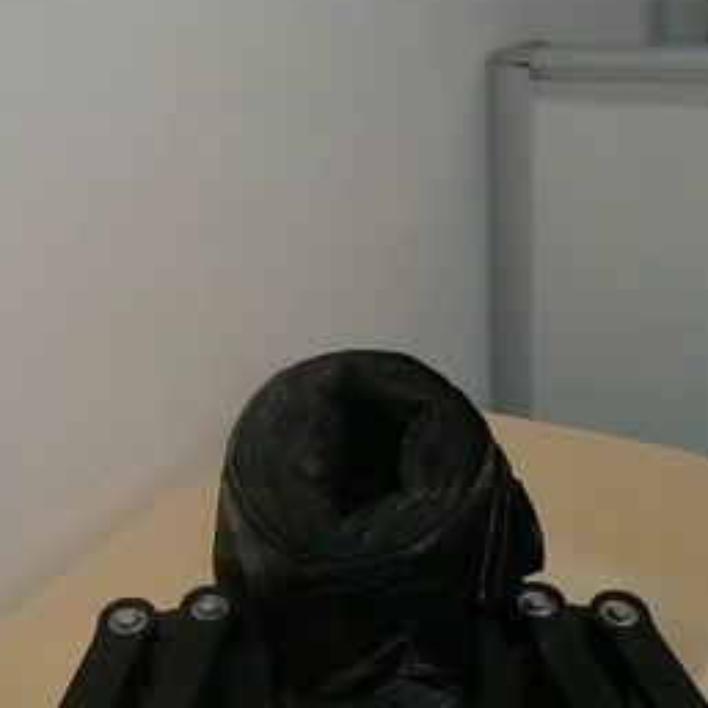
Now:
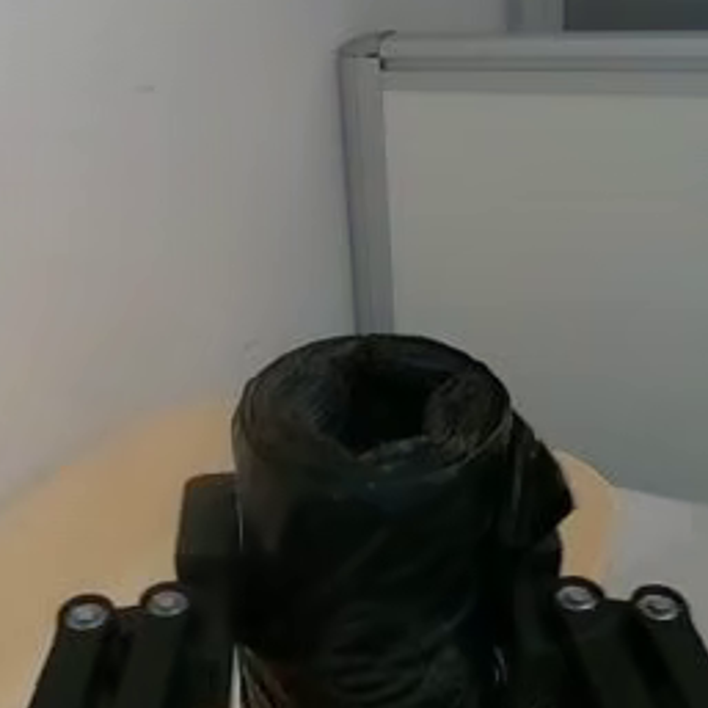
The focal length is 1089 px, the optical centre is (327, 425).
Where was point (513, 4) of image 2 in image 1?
[659, 13]
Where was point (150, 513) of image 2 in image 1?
hidden
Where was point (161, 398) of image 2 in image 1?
hidden
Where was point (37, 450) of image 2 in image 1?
[192, 438]
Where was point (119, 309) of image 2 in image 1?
[274, 306]
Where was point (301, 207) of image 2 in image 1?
[446, 213]
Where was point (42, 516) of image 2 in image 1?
[197, 500]
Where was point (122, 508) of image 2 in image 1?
hidden
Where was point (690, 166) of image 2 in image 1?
out of view
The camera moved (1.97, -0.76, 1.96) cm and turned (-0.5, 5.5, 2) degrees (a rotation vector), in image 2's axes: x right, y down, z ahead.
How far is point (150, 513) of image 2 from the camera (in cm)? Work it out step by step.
Same point in image 1: hidden, so can't triangulate
Depth ≈ 56.9 cm
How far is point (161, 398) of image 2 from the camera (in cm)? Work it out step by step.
Same point in image 1: hidden, so can't triangulate
Depth ≈ 60.7 cm
